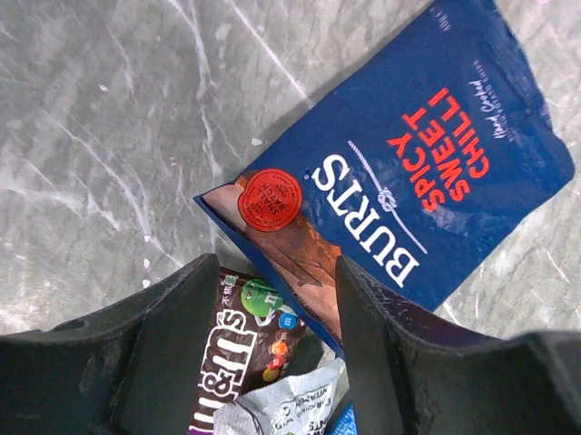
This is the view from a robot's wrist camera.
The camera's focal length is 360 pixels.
[INFO] sideways move to the brown packet at pixel (255, 335): left by 1.8 centimeters
